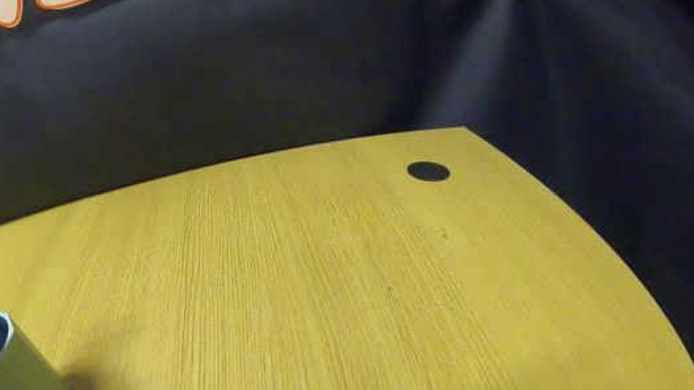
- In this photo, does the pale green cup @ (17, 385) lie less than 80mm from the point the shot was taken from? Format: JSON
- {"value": false}
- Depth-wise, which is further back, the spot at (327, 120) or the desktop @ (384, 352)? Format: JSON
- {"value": "spot at (327, 120)"}
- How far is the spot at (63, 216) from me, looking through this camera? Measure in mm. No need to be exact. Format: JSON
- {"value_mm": 517}
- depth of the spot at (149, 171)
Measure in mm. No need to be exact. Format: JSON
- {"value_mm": 589}
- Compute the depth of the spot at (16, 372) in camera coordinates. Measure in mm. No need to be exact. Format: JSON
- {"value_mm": 166}
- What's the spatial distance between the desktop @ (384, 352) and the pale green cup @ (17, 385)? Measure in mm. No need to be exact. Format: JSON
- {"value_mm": 248}
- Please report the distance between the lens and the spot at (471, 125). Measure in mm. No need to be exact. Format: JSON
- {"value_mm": 706}
